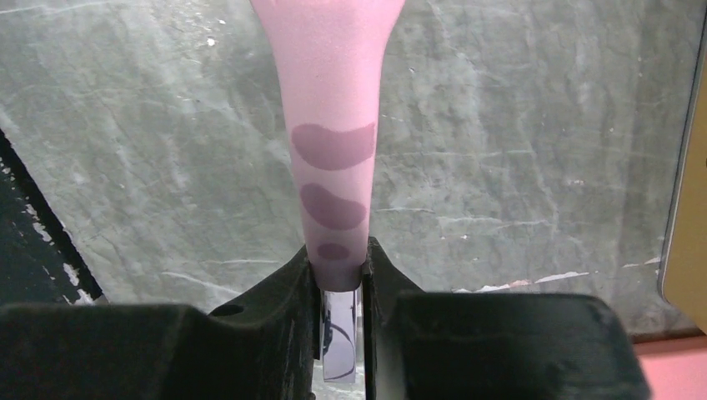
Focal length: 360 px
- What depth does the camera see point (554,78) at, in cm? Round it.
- 13 cm
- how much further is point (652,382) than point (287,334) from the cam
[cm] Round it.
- 13 cm
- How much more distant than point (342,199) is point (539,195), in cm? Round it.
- 6 cm
